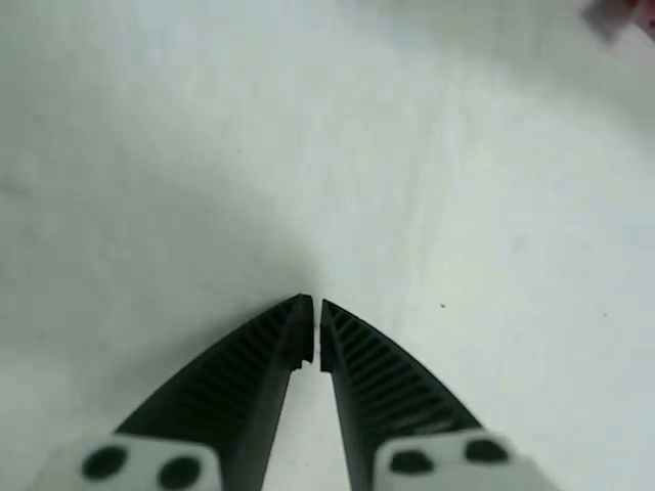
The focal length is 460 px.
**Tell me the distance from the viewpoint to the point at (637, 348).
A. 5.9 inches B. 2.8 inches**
A

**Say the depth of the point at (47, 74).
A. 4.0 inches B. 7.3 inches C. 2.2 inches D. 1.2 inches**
A

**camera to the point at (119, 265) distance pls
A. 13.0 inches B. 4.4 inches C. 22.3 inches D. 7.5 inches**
B

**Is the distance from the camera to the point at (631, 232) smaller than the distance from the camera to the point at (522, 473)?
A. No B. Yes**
A

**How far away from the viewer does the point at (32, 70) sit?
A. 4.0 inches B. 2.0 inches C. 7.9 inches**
A

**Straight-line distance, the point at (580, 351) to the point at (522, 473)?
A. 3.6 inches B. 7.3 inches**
A

